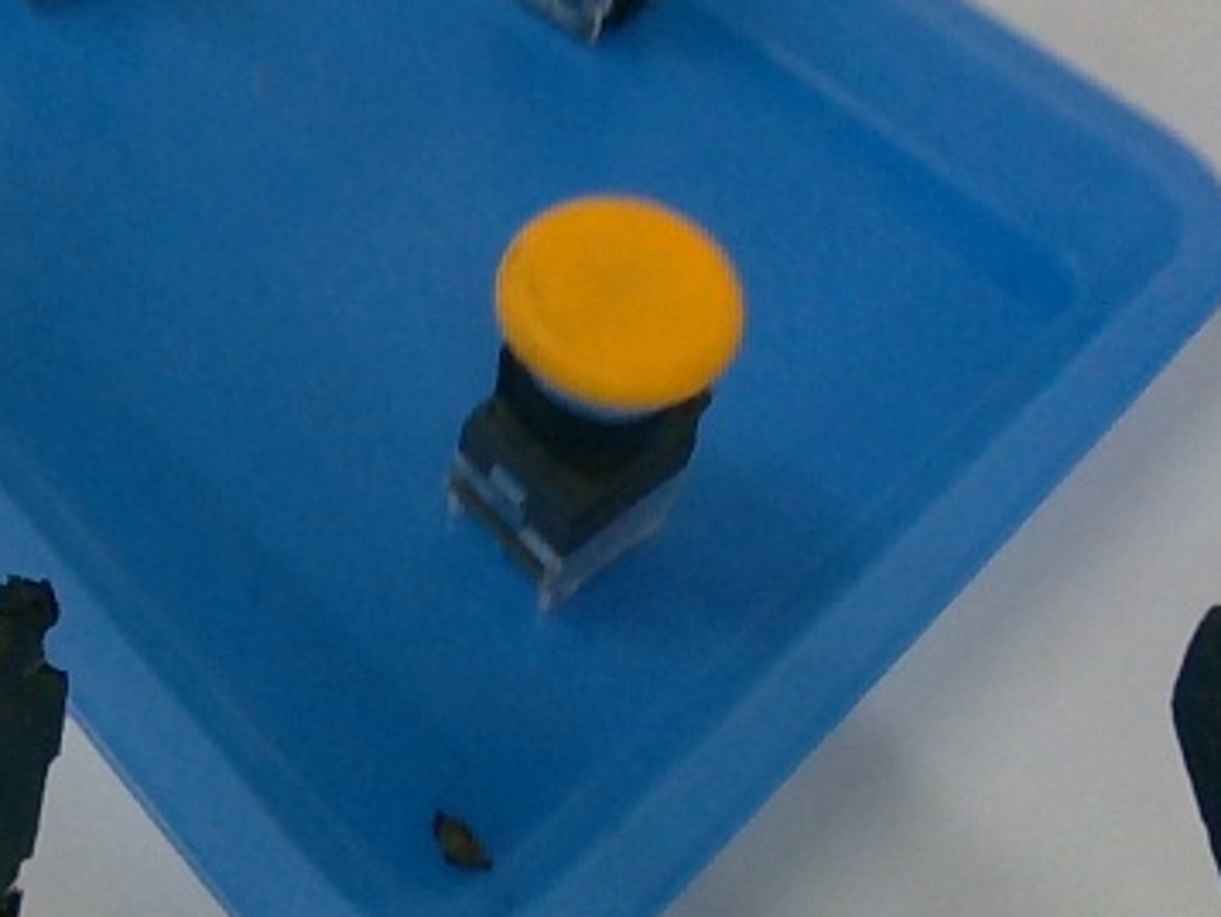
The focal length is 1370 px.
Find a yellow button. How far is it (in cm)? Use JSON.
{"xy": [620, 302], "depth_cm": 20.3}
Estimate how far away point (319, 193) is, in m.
0.31
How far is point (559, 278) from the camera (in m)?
0.20
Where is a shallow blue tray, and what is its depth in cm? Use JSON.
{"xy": [124, 261], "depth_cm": 29.4}
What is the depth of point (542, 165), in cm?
32.5
